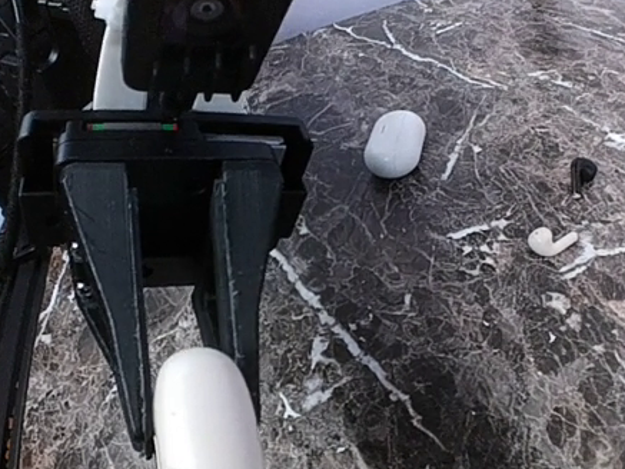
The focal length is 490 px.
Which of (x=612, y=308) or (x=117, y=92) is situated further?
(x=612, y=308)

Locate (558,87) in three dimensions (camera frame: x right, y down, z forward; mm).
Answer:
(210, -125, 370)

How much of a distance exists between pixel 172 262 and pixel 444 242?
0.171 m

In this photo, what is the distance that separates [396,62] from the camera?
470 millimetres

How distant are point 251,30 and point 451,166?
0.838 ft

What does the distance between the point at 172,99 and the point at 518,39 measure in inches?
16.88

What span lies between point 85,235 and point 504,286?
0.212m

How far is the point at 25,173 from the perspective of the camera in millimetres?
144

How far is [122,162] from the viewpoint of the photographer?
134mm

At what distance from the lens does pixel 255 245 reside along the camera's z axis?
0.456 feet

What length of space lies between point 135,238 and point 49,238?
0.192 ft

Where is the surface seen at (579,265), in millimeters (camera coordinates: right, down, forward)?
(150, 16, 247)

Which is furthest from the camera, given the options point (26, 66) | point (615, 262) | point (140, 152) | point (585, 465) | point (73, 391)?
point (73, 391)

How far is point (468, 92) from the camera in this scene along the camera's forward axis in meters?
0.397

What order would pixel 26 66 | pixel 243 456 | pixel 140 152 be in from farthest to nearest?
1. pixel 26 66
2. pixel 140 152
3. pixel 243 456

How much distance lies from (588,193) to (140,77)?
0.908ft

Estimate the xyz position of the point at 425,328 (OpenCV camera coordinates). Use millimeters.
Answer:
(59, 49, 249)

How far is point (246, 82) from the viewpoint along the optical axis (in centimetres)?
12.1

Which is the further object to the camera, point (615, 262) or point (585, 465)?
point (615, 262)

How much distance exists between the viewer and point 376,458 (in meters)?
0.205

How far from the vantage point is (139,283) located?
124 mm

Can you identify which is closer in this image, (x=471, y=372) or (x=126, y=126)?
(x=126, y=126)

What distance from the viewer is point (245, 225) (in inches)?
5.51
